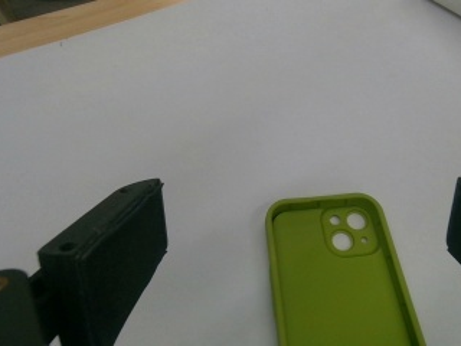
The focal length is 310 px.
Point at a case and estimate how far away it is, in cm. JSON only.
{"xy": [339, 271], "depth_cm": 19.0}
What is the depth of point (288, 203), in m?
0.207
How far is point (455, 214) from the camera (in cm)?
9.2
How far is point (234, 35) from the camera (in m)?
0.321
